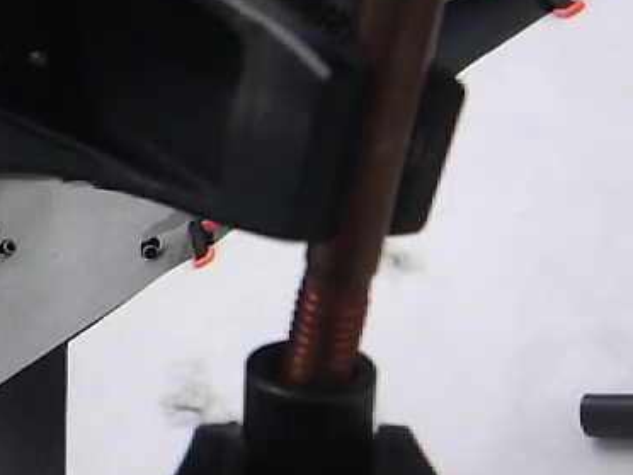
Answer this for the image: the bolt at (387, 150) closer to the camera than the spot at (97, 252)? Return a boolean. true
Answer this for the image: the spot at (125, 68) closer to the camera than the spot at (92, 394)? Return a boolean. true
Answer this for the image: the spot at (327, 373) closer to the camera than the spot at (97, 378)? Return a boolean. true
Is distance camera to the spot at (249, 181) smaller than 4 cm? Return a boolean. false
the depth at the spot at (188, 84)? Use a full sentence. The spot at (188, 84) sits 9.2 cm from the camera.
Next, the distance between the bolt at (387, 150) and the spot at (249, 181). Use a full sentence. A string stretched from the bolt at (387, 150) to the spot at (249, 181) would measure 1.5 cm.
